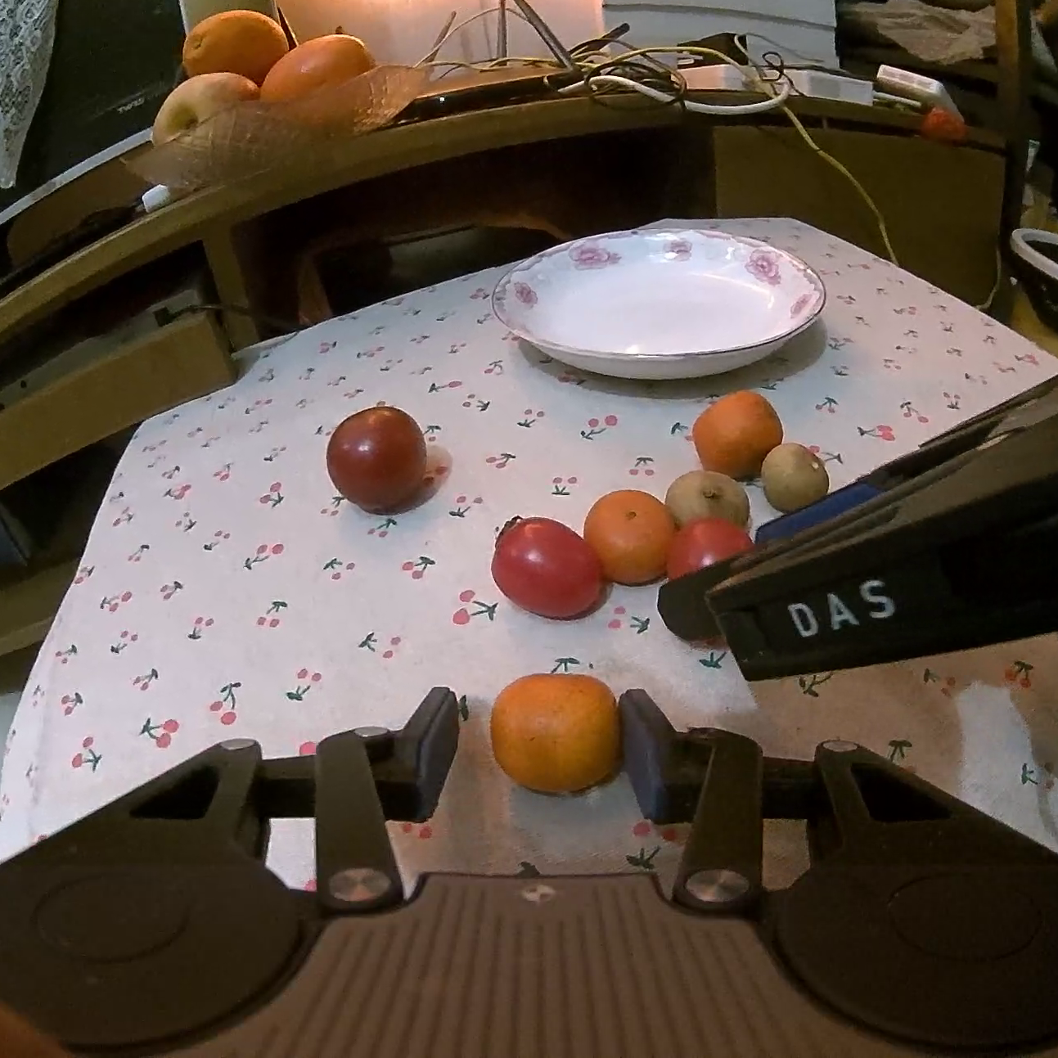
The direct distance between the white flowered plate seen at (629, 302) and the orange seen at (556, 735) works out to 11 inches.
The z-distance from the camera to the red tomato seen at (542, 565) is 7 inches.
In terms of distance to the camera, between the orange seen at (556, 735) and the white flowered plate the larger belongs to the white flowered plate.
